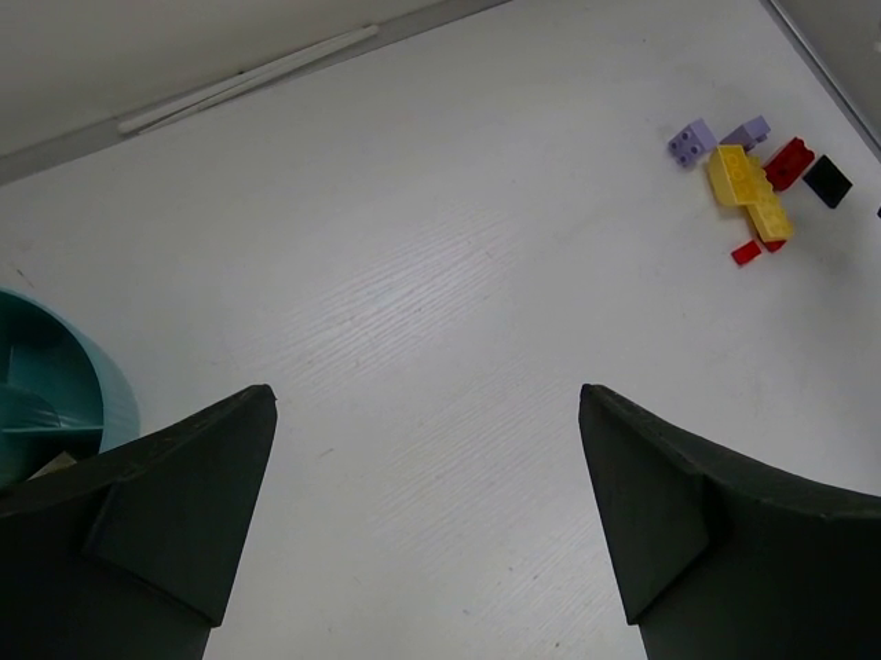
<question>Let's figure out how wide the yellow brick located at (733, 179) is. Give it in millimetres.</question>
<answer>40 millimeters</answer>
<question>Please compute the straight-line distance between the purple brick located at (695, 138) and the yellow brick located at (733, 179). Give it in millimetres.</question>
<answer>55 millimeters</answer>
<question>How far off is the yellow brick located at (733, 179) from whoever took this picture, in millimetres?</question>
<answer>517 millimeters</answer>
<question>What distance separates the purple brick located at (695, 138) from the camera, in millimetres?</question>
<answer>507 millimeters</answer>
